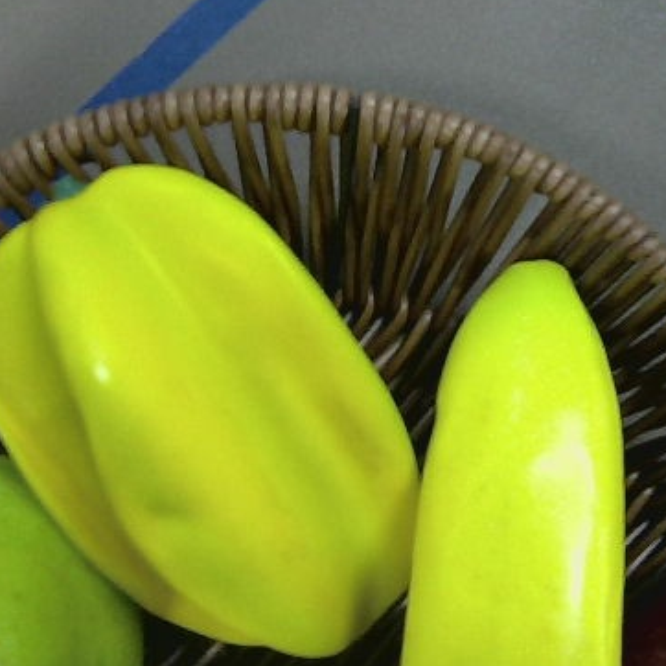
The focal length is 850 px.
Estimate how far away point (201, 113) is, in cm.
17.1
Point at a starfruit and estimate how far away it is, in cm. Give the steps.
Position in the image: (175, 387)
Edge pixels: (44, 207), (357, 634)
Span in pixels = sqrt((357 - 44)^2 + (634 - 207)^2) = 529 px
Actual span ≈ 9.1 cm
Distance = focal length * actual span / span in pixels = 850 * 9.1 / 529 = 14.6 cm
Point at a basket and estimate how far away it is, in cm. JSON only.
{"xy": [400, 199], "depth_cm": 18.3}
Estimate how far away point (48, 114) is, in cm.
20.6
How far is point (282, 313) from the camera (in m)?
0.14
